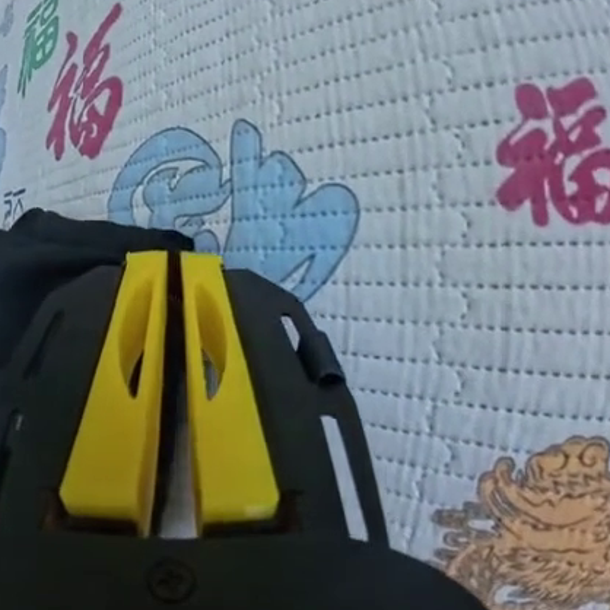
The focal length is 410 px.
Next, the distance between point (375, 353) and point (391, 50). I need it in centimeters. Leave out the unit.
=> 10.4
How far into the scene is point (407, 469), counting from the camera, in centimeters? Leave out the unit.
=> 14.1
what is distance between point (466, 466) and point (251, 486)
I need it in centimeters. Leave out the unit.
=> 9.5
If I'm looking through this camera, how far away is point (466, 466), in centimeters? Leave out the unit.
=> 13.1
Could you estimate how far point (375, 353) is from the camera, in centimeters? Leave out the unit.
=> 14.4
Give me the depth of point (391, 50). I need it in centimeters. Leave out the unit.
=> 12.8
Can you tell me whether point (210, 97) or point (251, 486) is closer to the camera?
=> point (251, 486)
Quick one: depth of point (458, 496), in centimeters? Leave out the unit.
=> 13.2
